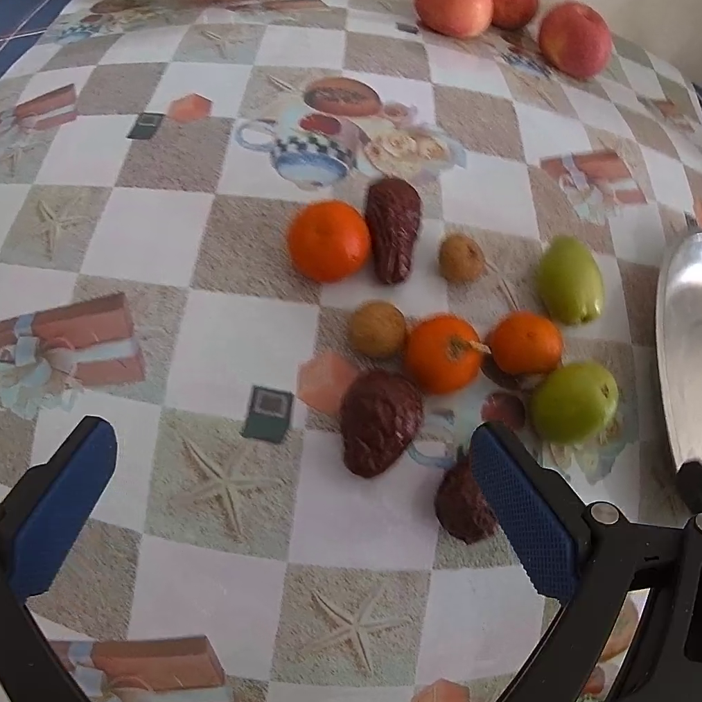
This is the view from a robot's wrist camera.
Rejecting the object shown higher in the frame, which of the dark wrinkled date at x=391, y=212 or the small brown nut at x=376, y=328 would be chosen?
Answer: The small brown nut
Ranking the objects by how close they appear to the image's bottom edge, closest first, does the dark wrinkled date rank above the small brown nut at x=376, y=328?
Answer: No
